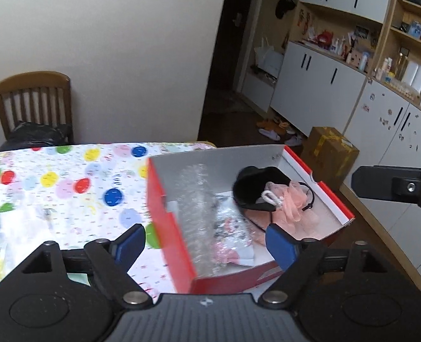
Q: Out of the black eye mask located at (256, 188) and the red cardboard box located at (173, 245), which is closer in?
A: red cardboard box
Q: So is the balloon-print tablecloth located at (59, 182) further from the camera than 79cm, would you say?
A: no
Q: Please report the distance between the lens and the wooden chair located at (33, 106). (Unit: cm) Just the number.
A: 87.0
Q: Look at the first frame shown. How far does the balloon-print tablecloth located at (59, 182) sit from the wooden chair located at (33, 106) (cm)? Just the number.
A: 79.6
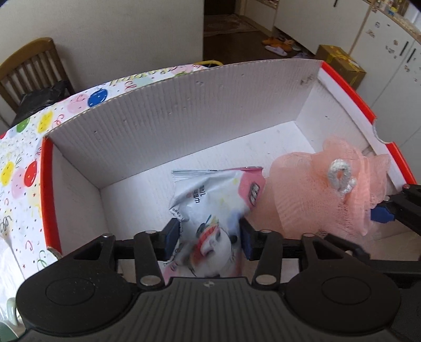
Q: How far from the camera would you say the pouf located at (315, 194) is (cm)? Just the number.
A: 12.2
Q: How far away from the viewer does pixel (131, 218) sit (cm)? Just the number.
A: 18.4
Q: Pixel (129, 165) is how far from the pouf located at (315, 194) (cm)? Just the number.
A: 16.6
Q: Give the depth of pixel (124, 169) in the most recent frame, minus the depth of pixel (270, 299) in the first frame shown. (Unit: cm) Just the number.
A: 12.9
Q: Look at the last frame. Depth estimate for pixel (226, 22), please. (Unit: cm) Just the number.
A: 186.3
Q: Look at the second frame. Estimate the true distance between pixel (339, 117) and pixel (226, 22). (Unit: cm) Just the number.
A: 248.2
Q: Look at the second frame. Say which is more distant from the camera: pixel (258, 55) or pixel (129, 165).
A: pixel (258, 55)
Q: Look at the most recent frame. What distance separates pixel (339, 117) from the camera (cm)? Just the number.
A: 16.6
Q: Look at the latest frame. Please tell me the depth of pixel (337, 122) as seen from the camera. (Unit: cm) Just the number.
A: 17.2
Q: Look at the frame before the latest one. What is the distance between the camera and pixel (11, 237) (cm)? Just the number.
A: 24.7
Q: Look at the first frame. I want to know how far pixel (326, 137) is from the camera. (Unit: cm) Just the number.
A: 155.2
